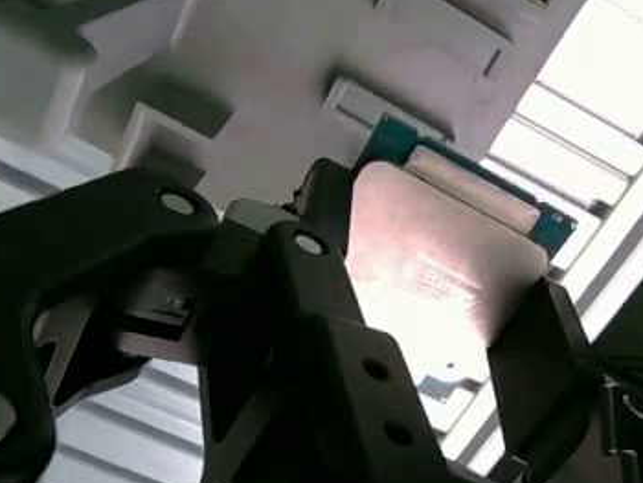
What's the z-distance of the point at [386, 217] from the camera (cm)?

14.8 cm

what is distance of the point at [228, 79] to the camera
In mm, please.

330 mm

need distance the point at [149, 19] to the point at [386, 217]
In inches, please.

6.3 in

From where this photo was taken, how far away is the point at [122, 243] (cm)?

9.9 cm

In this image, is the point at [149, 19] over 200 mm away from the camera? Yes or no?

yes

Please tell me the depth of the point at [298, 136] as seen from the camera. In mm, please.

337 mm

